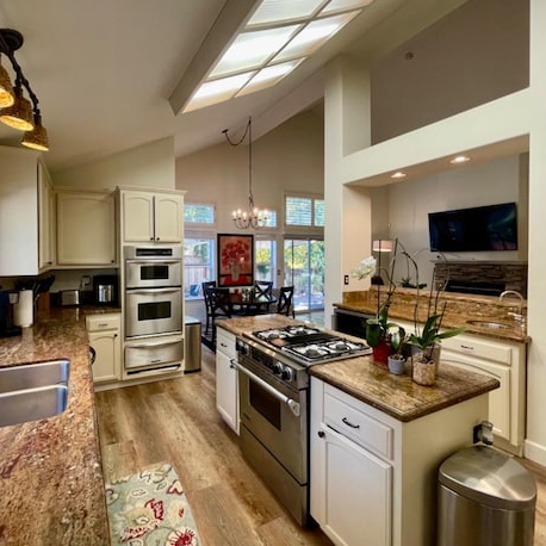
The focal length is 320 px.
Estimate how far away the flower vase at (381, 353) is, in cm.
166.5
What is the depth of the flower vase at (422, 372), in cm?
141.7
